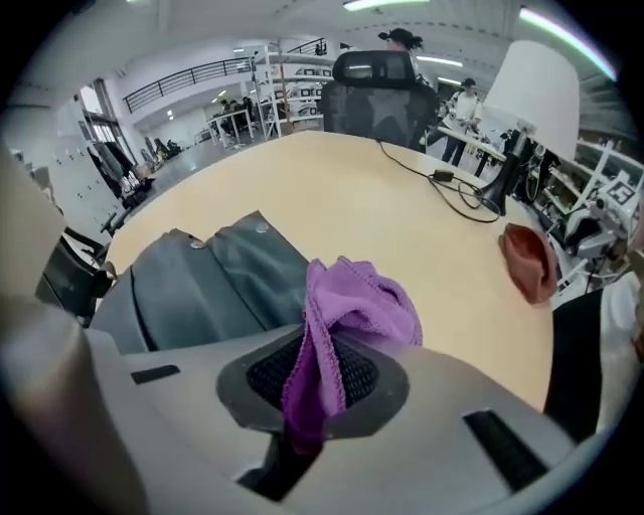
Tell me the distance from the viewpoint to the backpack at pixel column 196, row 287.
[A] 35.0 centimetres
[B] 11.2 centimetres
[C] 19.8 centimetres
[B] 11.2 centimetres
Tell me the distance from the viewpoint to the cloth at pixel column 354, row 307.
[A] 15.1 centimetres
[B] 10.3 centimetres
[B] 10.3 centimetres
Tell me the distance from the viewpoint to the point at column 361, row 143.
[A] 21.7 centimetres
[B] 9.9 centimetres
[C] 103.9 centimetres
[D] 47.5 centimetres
[D] 47.5 centimetres
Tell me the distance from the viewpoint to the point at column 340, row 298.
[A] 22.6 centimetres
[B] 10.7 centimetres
[B] 10.7 centimetres
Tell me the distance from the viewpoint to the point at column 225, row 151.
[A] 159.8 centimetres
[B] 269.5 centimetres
[B] 269.5 centimetres
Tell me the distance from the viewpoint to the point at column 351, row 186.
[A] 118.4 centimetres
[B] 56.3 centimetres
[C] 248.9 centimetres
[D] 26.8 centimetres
[D] 26.8 centimetres
